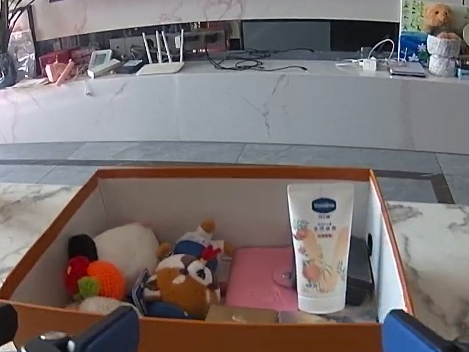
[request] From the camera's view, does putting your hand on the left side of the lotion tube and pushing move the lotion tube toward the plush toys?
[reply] No.
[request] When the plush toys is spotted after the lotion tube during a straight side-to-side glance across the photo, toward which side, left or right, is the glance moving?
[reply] Left.
